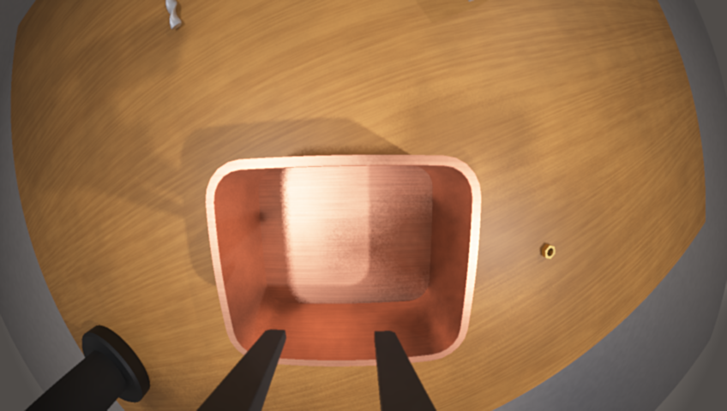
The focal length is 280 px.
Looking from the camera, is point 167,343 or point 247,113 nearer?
point 247,113

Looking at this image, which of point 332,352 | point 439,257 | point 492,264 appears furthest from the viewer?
point 492,264

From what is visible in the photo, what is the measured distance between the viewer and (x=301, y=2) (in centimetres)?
14.8

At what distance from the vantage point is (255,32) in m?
0.150

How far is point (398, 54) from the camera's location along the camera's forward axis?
0.156 m

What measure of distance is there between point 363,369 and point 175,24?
0.292 meters

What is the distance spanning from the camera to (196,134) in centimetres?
15.7

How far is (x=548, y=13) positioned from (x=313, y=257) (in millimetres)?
261

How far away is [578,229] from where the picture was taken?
0.178 m

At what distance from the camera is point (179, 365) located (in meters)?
0.181

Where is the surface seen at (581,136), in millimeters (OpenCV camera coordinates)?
(171, -54, 168)

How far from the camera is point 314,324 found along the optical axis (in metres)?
0.146

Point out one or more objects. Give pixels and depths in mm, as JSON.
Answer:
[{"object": "nut", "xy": [546, 249], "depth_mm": 173}, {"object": "bin", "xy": [345, 253], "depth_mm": 169}]

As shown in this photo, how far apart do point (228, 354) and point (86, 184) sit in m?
0.192

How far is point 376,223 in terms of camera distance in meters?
0.167

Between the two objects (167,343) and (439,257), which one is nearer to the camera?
(439,257)

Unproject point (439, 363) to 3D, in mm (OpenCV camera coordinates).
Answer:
(59, 123, 187)

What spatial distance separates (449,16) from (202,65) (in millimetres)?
171
